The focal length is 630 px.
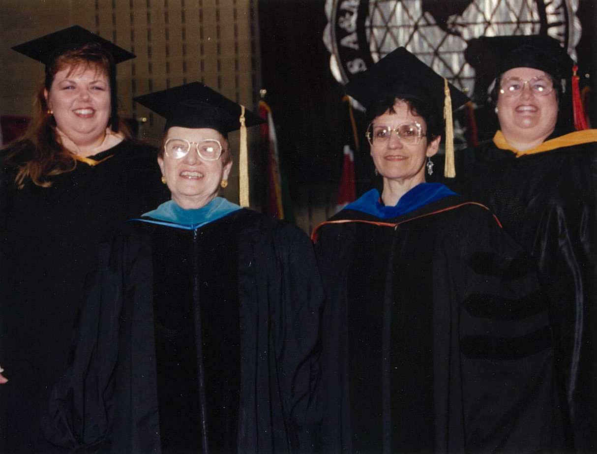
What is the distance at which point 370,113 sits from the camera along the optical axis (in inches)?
101

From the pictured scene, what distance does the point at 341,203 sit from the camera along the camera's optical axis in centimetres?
283

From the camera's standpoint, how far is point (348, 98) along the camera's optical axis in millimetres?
2848

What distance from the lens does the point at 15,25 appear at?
286cm

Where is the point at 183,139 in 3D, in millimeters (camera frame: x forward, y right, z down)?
(2395, -436, -332)

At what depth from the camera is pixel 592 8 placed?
112 inches

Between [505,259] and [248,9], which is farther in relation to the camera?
[248,9]

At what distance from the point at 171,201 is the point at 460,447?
1440mm

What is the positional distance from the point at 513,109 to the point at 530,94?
0.09 metres

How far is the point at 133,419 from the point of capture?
7.61ft

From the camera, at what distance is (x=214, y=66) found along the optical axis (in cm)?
293

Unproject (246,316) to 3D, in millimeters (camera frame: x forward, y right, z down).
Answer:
(2369, -197, 334)

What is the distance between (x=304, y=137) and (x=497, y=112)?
864 mm

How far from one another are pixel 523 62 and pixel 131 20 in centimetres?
176

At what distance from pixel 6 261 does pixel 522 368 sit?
217cm

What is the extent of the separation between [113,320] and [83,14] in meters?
1.42

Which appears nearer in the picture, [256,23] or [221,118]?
[221,118]

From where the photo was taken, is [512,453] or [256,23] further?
[256,23]

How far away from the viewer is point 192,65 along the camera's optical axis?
115 inches

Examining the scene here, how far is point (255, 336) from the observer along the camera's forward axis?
235cm

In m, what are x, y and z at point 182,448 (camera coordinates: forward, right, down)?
(2.36, -0.43, 0.83)
